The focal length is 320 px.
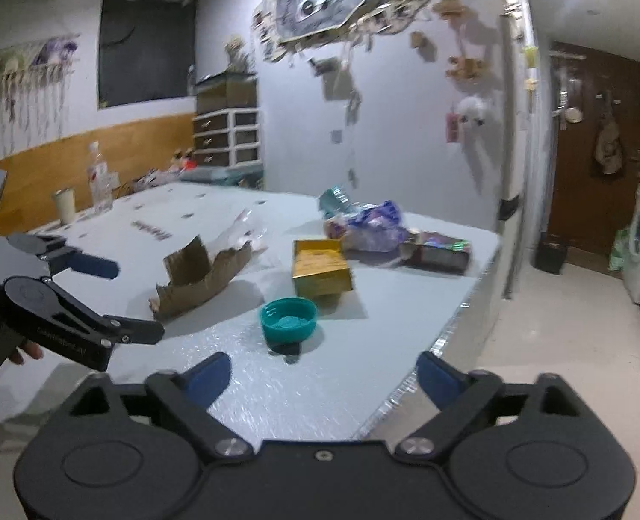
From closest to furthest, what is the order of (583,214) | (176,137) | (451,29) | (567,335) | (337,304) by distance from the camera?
(337,304)
(451,29)
(567,335)
(176,137)
(583,214)

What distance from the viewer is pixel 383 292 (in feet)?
1.089

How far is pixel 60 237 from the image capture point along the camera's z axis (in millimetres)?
239

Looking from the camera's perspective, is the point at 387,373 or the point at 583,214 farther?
the point at 583,214

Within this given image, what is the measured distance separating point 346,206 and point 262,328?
0.308 m

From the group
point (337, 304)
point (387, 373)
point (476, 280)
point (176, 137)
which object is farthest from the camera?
point (176, 137)

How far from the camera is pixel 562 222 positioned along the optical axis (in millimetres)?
2344

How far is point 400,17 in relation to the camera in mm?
892

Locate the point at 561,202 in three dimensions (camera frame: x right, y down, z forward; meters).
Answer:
(2.230, -0.566, 2.294)

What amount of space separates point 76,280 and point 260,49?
1477 millimetres

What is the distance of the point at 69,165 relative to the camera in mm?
1249

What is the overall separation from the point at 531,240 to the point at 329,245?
2.618 metres

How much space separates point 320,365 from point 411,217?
1.375 ft

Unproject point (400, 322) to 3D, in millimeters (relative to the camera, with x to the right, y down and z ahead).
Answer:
(74, 57, 279)

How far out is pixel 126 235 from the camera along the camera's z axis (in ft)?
1.931

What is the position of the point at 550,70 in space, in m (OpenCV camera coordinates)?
(1.909, -1.639, 1.787)

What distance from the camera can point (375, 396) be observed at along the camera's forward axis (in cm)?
20.0

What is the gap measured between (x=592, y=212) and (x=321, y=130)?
102.67 inches

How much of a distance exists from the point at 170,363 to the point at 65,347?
10.7 centimetres

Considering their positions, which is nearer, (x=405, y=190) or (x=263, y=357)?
(x=263, y=357)

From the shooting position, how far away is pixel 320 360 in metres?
0.238

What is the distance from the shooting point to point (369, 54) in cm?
103.8

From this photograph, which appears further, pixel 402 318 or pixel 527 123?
pixel 527 123
